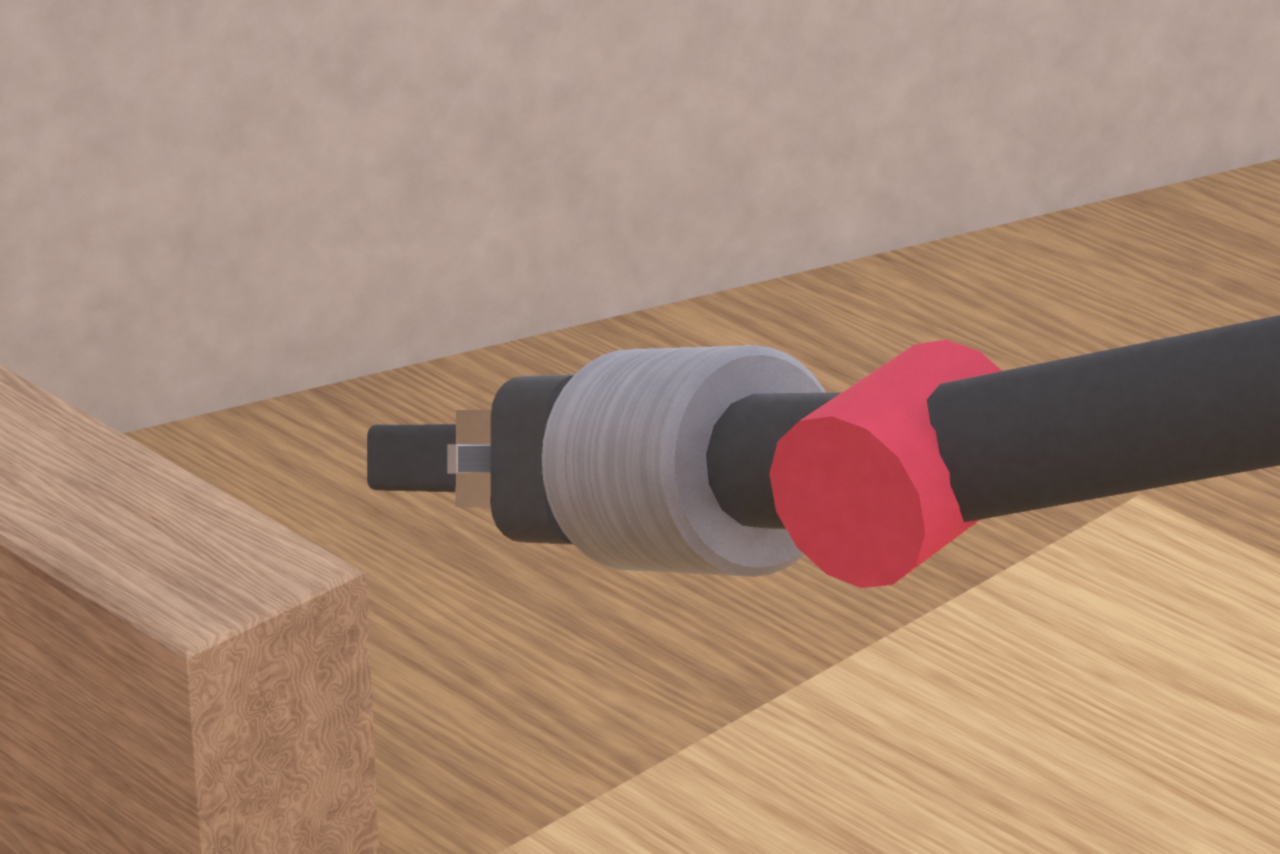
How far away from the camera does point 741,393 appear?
1160mm

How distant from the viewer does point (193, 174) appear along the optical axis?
11.702ft

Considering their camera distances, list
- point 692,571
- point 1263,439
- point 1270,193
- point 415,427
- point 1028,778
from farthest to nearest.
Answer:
point 1270,193 > point 1028,778 > point 415,427 > point 692,571 > point 1263,439

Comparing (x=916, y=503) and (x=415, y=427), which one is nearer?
(x=916, y=503)

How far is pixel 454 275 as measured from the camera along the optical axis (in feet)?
12.325

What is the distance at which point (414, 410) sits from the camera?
145.51 inches

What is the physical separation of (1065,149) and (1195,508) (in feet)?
2.158

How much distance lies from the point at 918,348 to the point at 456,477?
8.17 inches

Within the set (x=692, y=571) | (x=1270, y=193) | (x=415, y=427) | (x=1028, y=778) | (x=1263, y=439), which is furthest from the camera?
(x=1270, y=193)

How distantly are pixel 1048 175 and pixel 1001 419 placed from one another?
3.020 metres

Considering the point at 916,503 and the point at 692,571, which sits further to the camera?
the point at 692,571

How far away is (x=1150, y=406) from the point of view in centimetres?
104.6

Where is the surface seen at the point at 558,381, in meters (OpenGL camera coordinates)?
(-0.027, 0.015, -1.209)

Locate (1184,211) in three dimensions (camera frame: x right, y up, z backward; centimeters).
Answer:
(60.1, 23.8, -408.3)

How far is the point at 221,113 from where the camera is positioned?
355.1cm

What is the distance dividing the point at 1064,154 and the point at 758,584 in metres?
0.864

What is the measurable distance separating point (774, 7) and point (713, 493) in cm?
268.0

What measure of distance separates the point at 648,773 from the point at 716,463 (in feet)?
1.964

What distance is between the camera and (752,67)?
12.508 feet

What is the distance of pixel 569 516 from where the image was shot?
119.3cm

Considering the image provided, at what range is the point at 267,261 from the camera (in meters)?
3.648

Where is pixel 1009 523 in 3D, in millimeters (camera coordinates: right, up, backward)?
(349, -91, -3497)

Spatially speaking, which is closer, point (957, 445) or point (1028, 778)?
point (957, 445)
